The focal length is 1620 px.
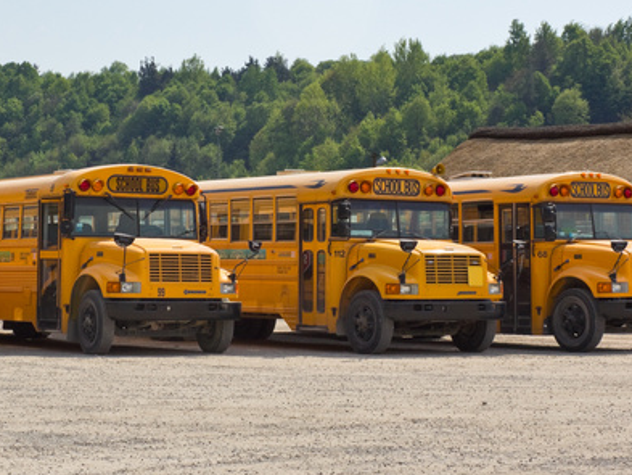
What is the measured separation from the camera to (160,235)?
23538 millimetres

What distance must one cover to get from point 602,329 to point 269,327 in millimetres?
5864

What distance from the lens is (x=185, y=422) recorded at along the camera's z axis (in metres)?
14.0

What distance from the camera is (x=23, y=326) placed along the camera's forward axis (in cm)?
2636

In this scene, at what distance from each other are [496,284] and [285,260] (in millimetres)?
3304

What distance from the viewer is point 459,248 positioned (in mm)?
23991

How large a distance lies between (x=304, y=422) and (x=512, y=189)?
12677 mm

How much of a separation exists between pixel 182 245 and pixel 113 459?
11.6 meters

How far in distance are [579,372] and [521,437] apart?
734 cm

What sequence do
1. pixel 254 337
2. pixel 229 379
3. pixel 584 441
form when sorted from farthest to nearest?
pixel 254 337, pixel 229 379, pixel 584 441

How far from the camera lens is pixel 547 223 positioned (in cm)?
2533

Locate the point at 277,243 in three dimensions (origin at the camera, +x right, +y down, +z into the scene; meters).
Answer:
(-0.61, 0.10, 25.40)

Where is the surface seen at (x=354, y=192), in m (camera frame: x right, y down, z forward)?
(0.57, -0.67, 24.09)

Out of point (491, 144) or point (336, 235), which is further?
point (491, 144)

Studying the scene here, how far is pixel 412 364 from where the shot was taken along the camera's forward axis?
857 inches

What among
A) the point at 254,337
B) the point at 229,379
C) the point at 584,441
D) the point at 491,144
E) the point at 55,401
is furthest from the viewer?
the point at 491,144

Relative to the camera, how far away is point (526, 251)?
25.9m

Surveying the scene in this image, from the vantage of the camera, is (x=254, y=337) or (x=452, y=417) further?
(x=254, y=337)

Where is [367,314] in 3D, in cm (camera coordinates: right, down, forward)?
(75, 112, 2368)

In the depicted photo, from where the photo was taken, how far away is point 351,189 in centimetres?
2407

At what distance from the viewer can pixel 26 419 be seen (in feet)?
45.9

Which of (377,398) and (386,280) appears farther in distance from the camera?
(386,280)

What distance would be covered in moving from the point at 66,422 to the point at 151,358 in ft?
28.2
